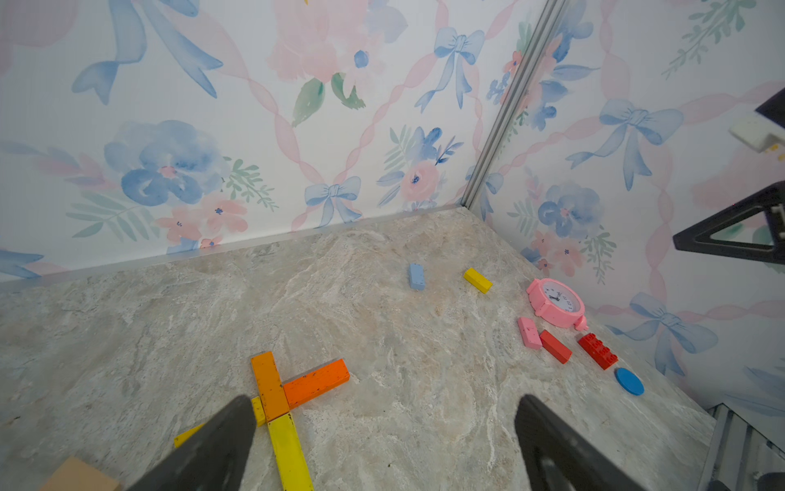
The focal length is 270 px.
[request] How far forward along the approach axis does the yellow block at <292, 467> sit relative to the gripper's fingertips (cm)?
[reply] 11.0 cm.
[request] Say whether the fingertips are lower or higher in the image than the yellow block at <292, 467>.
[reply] Higher.
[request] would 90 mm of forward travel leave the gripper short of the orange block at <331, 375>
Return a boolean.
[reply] True
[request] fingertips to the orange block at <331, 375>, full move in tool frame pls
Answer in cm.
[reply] 8.0 cm to the left, 24.1 cm down, 21.2 cm forward.
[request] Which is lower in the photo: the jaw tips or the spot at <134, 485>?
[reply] The spot at <134, 485>.
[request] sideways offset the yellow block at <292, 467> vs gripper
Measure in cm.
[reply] 10.6 cm to the left.
